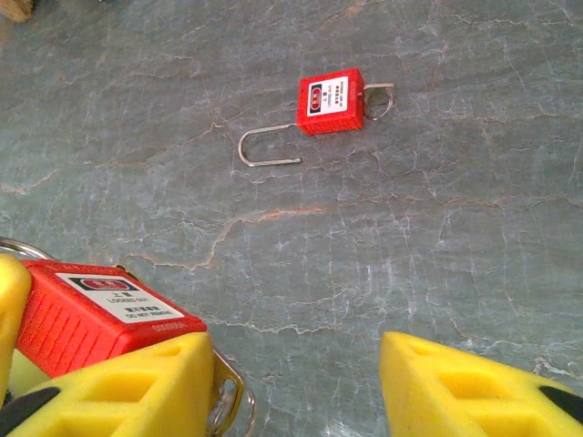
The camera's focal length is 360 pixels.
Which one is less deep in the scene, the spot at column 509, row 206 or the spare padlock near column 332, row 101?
It's the spot at column 509, row 206.
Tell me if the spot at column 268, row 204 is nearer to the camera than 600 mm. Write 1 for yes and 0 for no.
1
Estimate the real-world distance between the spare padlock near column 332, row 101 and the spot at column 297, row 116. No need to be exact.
Roughly 28 mm.
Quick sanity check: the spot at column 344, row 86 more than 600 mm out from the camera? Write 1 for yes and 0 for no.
0
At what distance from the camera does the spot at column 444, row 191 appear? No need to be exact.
The camera is 225 mm from the spot at column 444, row 191.
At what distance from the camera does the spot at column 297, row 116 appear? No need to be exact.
The spot at column 297, row 116 sits about 259 mm away.
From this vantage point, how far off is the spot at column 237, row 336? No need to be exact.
About 262 mm.
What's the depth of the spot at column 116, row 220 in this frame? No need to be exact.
Close to 342 mm.
